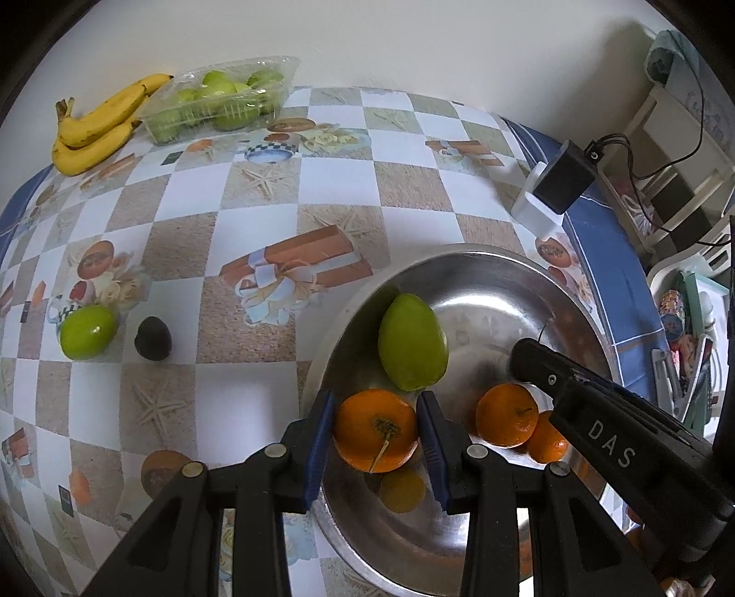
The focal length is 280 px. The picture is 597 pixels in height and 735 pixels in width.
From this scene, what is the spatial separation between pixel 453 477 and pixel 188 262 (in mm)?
206

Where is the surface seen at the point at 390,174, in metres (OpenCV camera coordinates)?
(0.017, -0.134, 0.231)

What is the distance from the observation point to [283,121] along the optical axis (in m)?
0.245

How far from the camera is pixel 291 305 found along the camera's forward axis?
17.3 centimetres

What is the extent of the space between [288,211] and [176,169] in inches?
5.68

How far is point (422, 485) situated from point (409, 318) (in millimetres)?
93

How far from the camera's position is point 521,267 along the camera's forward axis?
0.593 ft

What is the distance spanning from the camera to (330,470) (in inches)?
4.90

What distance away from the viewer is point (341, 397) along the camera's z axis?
14.4cm

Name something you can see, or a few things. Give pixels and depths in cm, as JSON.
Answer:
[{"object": "bowl", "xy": [487, 267], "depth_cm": 18.0}]

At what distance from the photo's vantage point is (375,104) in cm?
27.9

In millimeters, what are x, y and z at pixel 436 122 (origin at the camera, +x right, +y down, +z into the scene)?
(80, -252, 282)

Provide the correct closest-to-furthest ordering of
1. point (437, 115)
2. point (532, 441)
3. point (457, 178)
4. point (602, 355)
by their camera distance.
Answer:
point (532, 441) < point (602, 355) < point (457, 178) < point (437, 115)

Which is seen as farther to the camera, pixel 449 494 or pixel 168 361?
pixel 168 361

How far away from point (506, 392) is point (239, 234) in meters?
0.209

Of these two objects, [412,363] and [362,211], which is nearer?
[412,363]

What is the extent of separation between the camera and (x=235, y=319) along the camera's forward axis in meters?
0.164

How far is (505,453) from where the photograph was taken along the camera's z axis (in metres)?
0.161
